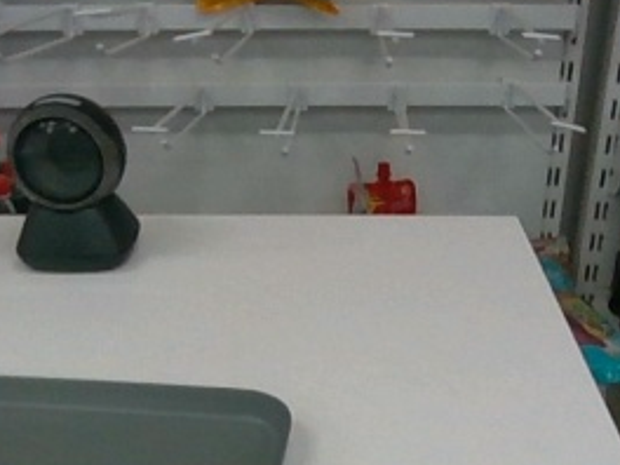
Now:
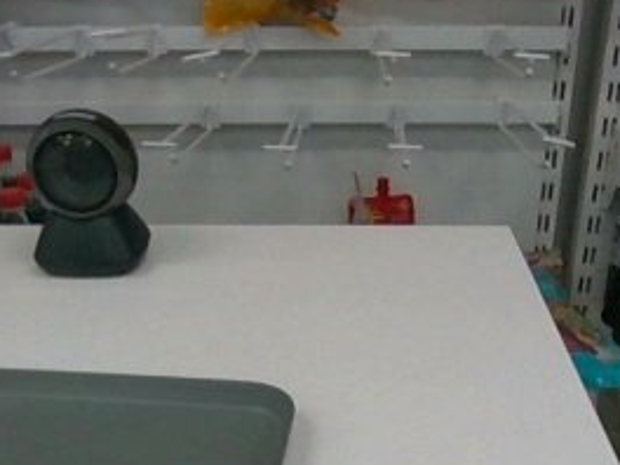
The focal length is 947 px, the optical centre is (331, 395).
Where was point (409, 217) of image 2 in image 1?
[411, 204]
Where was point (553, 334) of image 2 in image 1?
[565, 335]
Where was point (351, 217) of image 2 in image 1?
[350, 205]
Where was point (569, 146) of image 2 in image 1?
[577, 130]
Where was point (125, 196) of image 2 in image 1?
[112, 186]
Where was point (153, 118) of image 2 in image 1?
[145, 101]
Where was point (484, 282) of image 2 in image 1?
[492, 278]
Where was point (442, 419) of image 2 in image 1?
[450, 429]
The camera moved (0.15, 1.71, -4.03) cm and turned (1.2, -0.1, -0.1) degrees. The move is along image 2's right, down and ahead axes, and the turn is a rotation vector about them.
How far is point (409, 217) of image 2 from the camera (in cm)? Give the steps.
Same point in image 1: (411, 204)
Lens distortion: small
Without the rotation = (411, 204) rotated by (-1.2, 0.1, 0.1) degrees = (413, 225)
Parallax in y = 225 − 217 = 8 px, too small to triangulate
Depth by eye ≈ 132.0 cm
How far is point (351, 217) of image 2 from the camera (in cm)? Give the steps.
Same point in image 1: (350, 205)
Lens distortion: small
Without the rotation = (350, 205) rotated by (-1.2, 0.1, 0.1) degrees = (352, 226)
Parallax in y = 226 − 217 = 9 px, too small to triangulate
Depth by eye ≈ 134.5 cm
